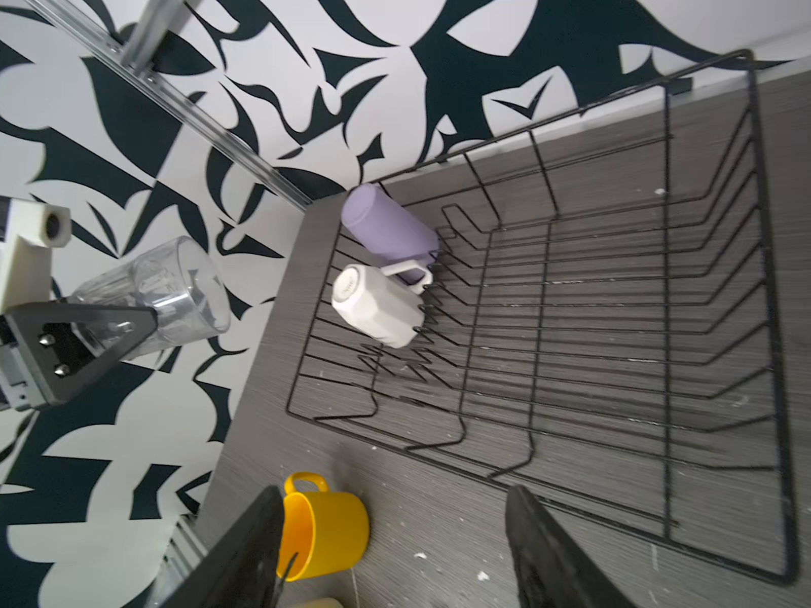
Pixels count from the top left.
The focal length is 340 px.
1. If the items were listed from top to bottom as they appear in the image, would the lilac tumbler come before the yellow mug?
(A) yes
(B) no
A
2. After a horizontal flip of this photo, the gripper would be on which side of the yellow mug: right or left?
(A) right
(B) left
B
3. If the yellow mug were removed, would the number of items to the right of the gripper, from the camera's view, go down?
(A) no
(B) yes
A
